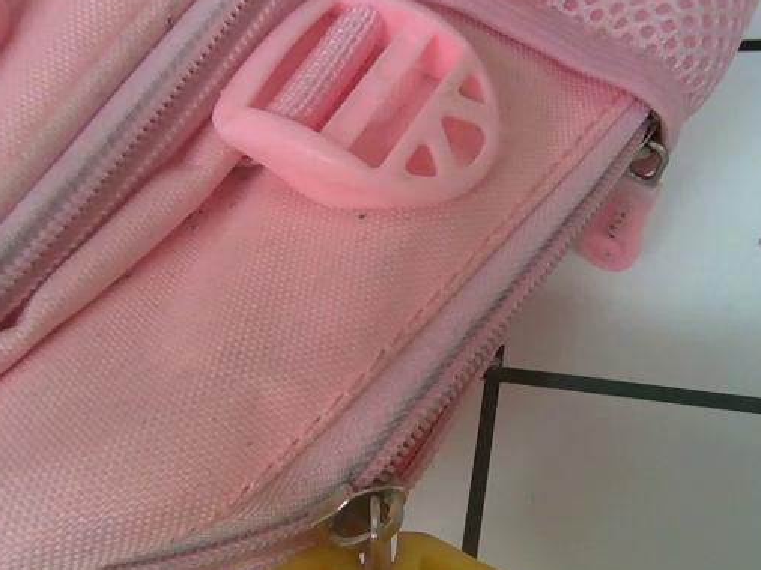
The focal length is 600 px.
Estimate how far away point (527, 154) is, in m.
0.082
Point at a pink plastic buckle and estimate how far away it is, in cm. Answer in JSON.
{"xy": [408, 137], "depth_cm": 7.5}
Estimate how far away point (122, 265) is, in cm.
7.5
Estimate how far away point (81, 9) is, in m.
0.071
